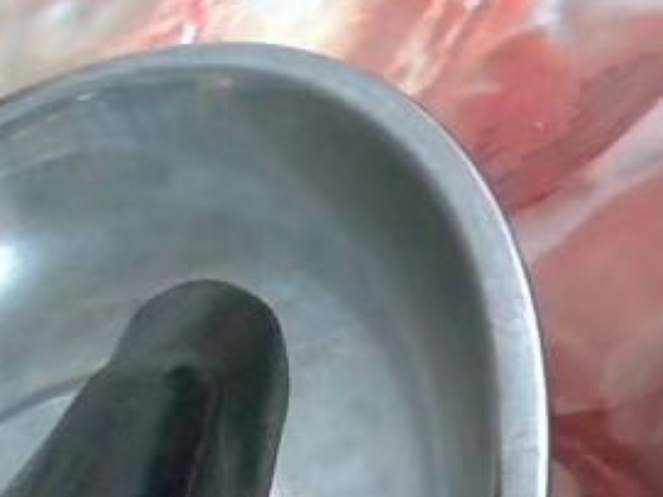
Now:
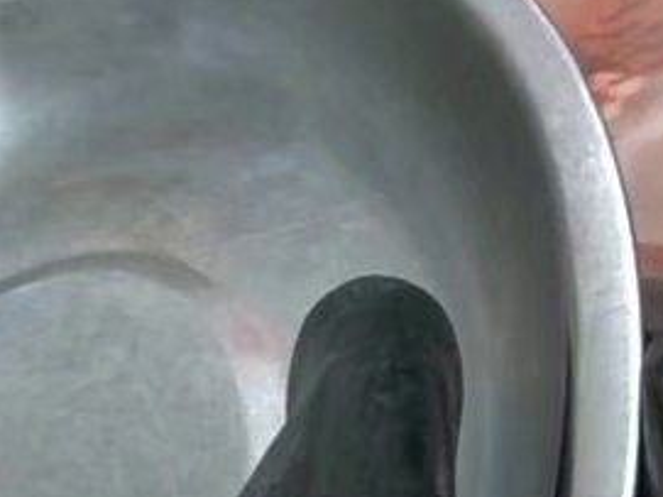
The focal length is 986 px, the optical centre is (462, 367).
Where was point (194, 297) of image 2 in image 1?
hidden
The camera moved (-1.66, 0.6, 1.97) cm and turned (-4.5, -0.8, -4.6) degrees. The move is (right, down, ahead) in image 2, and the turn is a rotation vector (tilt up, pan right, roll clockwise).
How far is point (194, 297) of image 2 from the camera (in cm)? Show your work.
Match in image 1: hidden, so can't triangulate
Depth: about 14.7 cm
